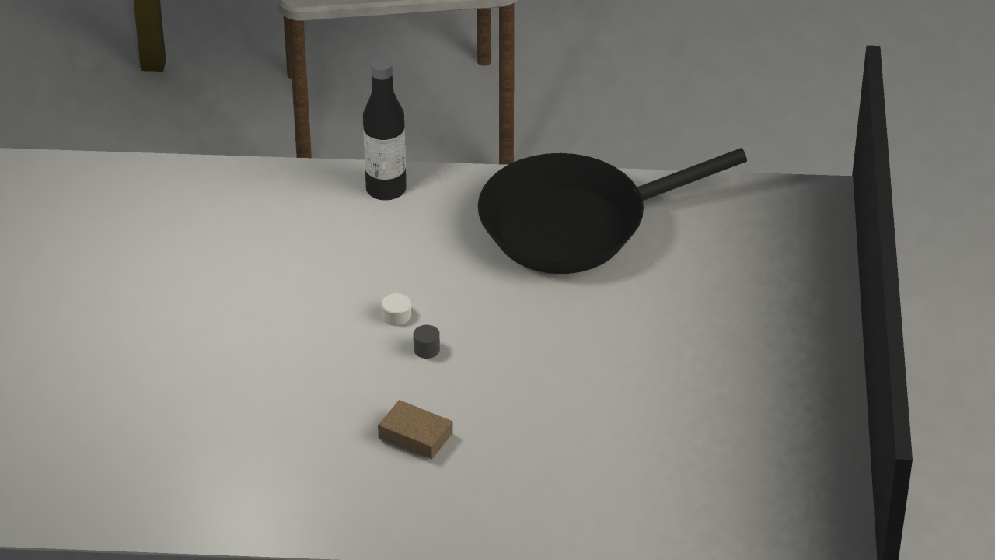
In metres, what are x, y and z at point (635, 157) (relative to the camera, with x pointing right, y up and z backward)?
(0.265, 0.235, -5.457)

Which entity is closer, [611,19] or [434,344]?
[434,344]

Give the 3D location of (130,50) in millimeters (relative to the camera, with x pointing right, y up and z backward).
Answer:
(-736, 460, -5704)

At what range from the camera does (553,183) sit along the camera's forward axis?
4.197 meters

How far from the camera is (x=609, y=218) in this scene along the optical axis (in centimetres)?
414.4

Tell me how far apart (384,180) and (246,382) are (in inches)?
16.70

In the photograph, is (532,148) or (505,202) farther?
(532,148)

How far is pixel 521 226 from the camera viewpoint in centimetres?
413.1

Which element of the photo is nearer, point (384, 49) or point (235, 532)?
point (235, 532)

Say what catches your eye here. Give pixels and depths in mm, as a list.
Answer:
- bottle (384,136): 4099 mm
- box (415,429): 3796 mm

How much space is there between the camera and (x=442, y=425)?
380.2 centimetres

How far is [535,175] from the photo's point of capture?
4.189m

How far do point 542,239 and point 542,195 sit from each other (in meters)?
0.097

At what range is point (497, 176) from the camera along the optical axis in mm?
4156

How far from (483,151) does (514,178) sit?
1300 millimetres

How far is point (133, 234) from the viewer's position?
4.125 m

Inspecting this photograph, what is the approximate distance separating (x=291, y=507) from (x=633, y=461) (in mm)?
459

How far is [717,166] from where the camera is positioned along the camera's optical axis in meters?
4.141
